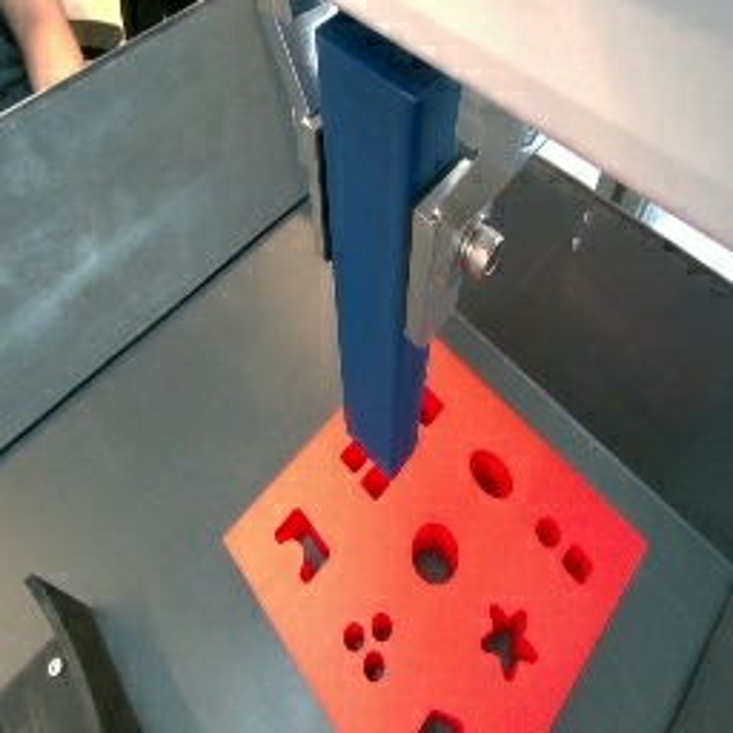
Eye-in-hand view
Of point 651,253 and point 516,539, point 651,253 is higher.
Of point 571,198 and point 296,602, point 296,602 is lower.
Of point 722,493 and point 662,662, point 722,493 is higher.
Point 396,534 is 4.9 cm above the tabletop.
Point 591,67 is 35.1 cm above the tabletop.
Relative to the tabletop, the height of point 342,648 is 4.9 cm.
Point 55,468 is 0.0 cm above the tabletop.
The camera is 38.6 cm above the tabletop.
